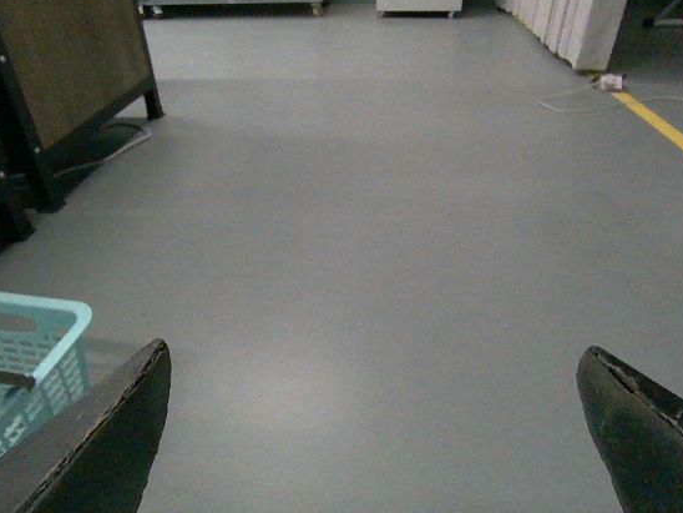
In terms of distance to the camera, between point [107, 423] and point [38, 164] the larger belongs to point [38, 164].
Point [39, 104] appears at a camera distance of 1089 mm.
The vector from point [13, 232] to point [54, 212] has a length of 124 mm.
The distance from the camera to point [54, 212] comes out to 1186 mm.
Measured from the camera, point [16, 146] is 1076 mm away.
The real-world distance between point [10, 222] and point [38, 164] is approximately 145 mm.
